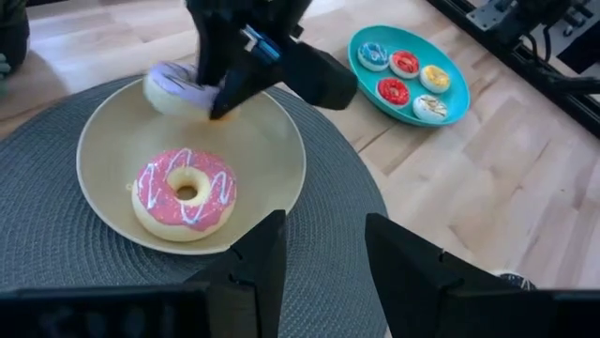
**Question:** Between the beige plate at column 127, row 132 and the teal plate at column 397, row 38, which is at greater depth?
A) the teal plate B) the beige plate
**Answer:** A

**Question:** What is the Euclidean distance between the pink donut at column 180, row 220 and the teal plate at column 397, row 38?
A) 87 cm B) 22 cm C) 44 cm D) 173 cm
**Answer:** C

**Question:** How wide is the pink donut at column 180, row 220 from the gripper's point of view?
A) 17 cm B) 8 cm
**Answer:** B

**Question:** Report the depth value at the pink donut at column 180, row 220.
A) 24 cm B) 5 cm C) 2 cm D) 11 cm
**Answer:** A

